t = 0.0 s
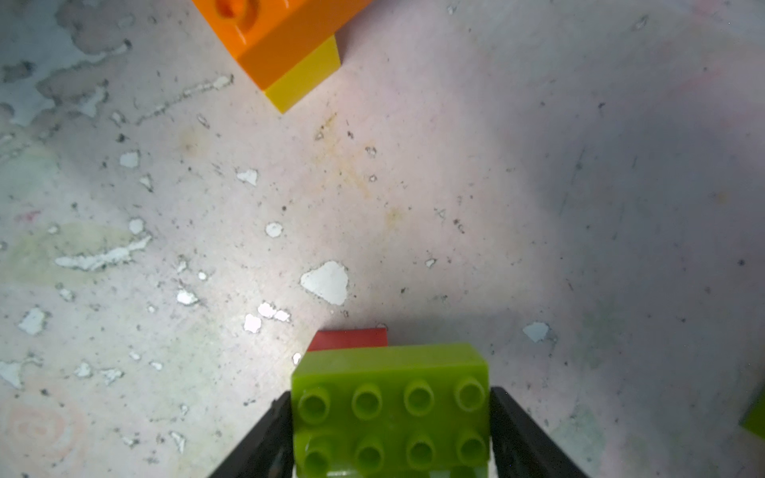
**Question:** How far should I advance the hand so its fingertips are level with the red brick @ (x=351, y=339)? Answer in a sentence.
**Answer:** It's 1.0 inches.

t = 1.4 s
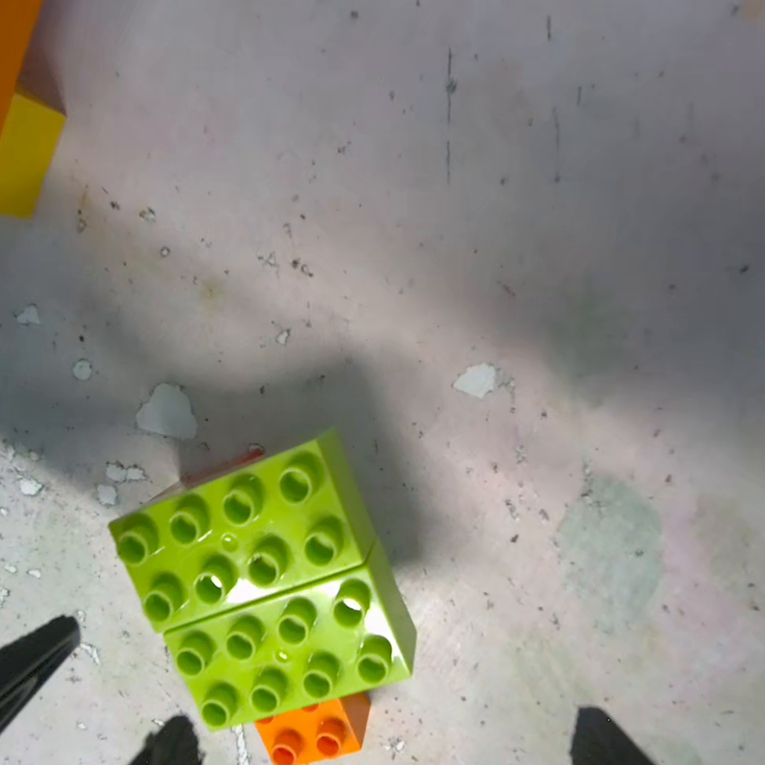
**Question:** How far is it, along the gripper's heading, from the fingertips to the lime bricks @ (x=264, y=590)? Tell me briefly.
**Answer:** Looks like 1.7 inches.

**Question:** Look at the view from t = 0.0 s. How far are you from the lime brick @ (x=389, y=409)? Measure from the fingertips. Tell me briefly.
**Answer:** approx 0.4 inches

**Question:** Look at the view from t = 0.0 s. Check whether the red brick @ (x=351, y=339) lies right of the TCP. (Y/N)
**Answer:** N

